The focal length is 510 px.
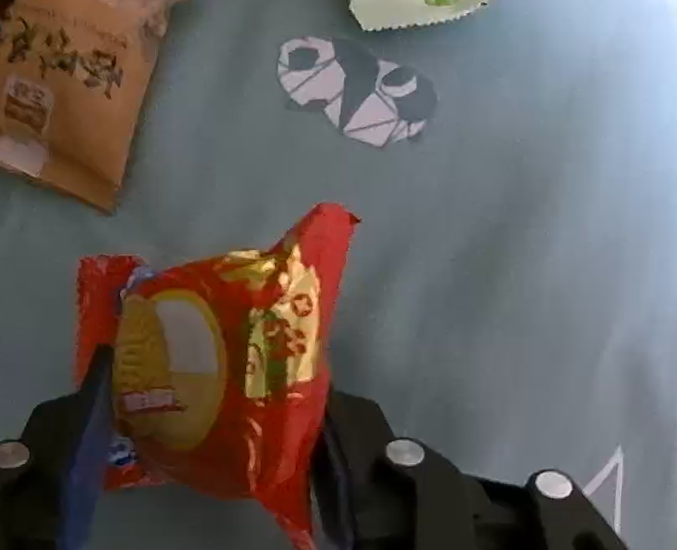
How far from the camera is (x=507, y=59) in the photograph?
16.0 centimetres

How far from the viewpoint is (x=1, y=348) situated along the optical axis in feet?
0.388

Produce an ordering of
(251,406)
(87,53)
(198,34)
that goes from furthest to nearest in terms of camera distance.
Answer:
(198,34)
(87,53)
(251,406)

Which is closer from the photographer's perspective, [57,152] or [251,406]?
[251,406]

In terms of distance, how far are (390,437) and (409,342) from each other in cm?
4.7

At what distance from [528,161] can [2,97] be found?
0.161 metres

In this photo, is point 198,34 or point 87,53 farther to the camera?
point 198,34

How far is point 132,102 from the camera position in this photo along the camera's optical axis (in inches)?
5.06

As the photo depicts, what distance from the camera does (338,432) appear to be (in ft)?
0.295

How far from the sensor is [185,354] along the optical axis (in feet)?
0.293

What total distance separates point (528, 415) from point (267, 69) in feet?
0.420

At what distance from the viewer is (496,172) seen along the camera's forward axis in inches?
5.92

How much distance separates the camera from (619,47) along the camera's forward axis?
0.561ft

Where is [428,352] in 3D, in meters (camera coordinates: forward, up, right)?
(0.135, -0.021, 0.025)

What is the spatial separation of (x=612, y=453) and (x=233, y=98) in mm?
161

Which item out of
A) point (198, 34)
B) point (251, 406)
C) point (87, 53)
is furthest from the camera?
point (198, 34)

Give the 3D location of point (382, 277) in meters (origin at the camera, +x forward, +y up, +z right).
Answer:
(0.139, -0.001, 0.012)

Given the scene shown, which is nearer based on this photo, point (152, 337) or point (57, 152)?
point (152, 337)

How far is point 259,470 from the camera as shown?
0.083 m

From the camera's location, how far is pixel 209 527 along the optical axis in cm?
11.6

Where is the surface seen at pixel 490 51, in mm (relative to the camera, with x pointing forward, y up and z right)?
(160, 74, 56)

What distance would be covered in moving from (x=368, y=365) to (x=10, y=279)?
4.02 inches

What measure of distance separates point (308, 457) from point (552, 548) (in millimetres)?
46
